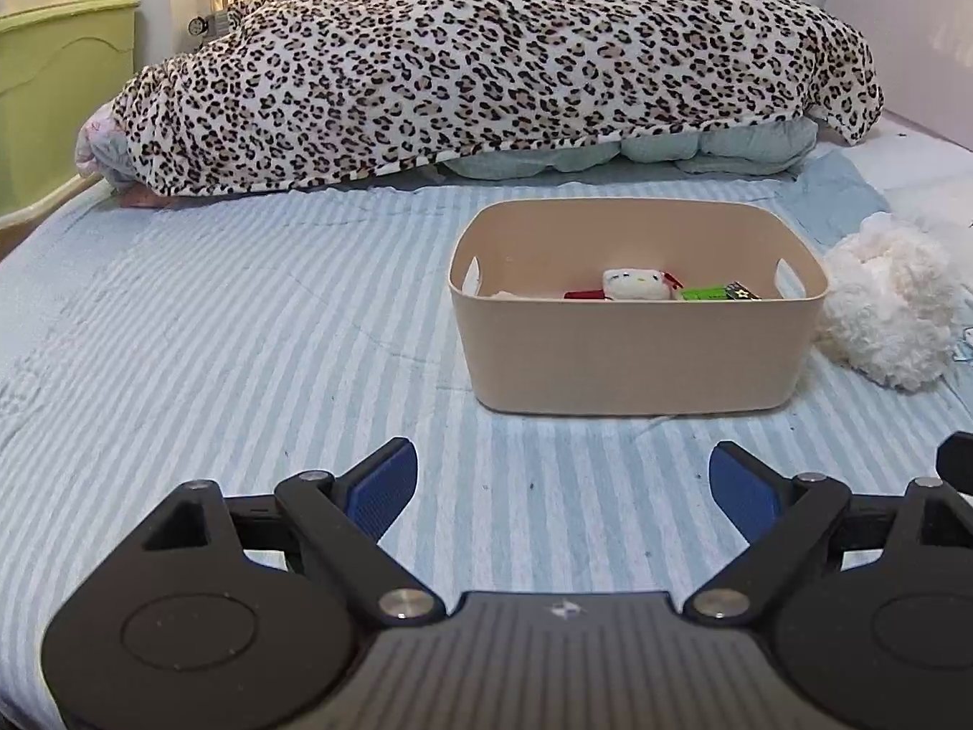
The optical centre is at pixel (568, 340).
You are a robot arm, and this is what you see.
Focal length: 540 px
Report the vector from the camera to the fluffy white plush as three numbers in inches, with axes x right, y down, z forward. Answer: (11.5, -0.3, 16.9)
